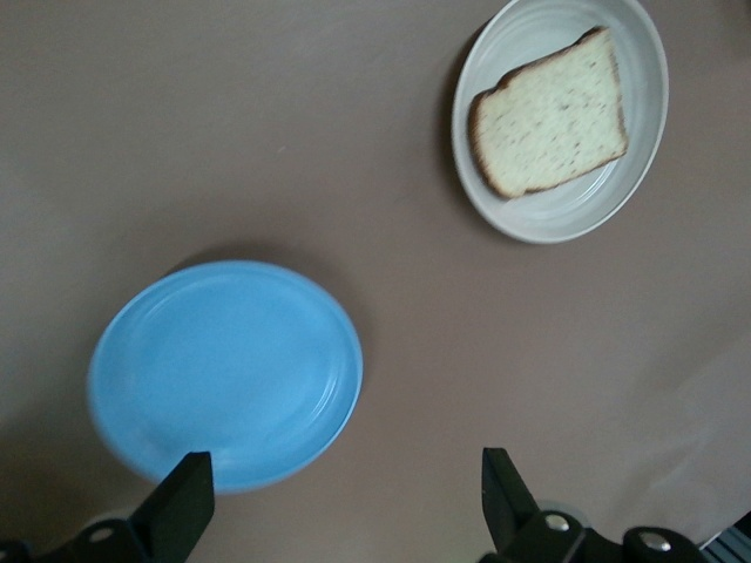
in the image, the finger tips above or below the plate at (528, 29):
Below
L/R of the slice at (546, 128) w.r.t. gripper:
Right
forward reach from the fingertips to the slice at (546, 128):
22.2 cm
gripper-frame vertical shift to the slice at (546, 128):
Up by 17.3 cm
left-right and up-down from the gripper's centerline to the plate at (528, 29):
Right by 12.5 cm / up by 24.3 cm
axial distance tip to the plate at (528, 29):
20.6 cm
